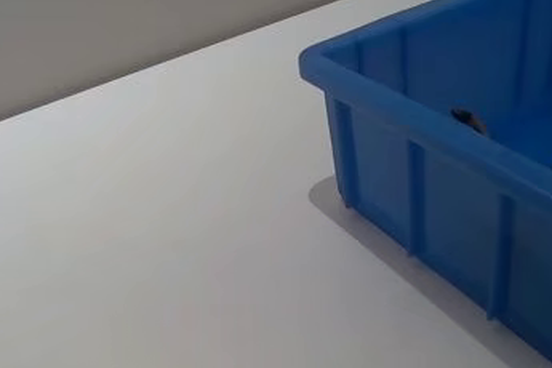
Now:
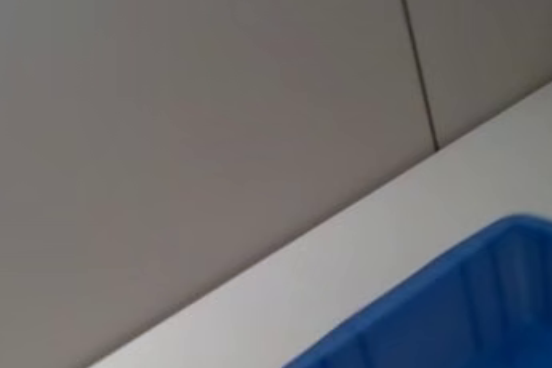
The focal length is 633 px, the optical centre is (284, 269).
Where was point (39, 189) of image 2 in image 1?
out of view
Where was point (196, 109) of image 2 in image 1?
out of view
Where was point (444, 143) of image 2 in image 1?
out of view
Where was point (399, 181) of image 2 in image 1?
out of view
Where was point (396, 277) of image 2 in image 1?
hidden
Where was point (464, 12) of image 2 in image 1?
out of view
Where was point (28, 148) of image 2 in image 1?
out of view
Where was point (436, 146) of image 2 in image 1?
out of view
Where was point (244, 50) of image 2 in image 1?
out of view
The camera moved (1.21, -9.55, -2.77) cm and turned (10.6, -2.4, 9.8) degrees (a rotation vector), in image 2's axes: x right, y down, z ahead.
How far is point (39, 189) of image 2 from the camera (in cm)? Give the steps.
In image 1: out of view, so can't triangulate
Depth ≈ 45.4 cm
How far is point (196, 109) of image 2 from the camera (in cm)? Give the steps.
In image 1: out of view, so can't triangulate
Depth ≈ 50.2 cm
